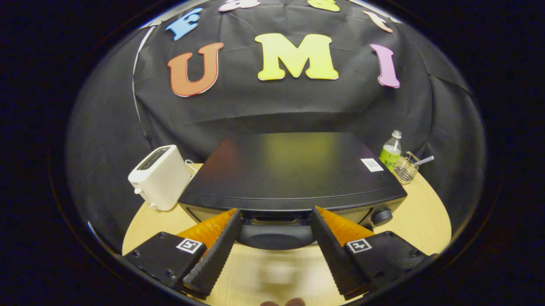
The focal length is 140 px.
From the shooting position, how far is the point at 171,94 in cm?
55.6

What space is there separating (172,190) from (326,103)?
27.36 inches

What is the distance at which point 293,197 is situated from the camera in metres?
0.151

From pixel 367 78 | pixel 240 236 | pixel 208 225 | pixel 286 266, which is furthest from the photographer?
pixel 367 78

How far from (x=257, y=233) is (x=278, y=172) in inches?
3.89

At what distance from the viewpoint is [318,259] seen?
0.658ft

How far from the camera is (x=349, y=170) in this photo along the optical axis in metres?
0.184

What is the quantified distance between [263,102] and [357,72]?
1.550 feet

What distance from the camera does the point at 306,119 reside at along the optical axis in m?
0.594

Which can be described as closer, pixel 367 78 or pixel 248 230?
pixel 248 230

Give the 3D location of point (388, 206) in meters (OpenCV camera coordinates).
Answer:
(0.153, 0.079, 0.131)

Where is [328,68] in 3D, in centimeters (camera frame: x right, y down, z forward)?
(23.9, -43.1, 49.1)

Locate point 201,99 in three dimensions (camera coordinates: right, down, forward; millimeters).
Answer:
(-332, -295, 577)

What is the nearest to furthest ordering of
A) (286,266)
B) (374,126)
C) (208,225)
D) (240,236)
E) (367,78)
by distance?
1. (208,225)
2. (240,236)
3. (286,266)
4. (367,78)
5. (374,126)

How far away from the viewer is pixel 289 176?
185 mm

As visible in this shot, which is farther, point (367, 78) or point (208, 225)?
point (367, 78)

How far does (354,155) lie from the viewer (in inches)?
8.54

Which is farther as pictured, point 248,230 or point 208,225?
point 248,230

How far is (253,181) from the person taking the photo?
0.596 ft

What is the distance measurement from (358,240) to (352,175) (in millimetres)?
126

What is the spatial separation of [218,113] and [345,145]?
0.560 m

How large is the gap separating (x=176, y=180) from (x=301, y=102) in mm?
584

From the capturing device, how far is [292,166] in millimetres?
205
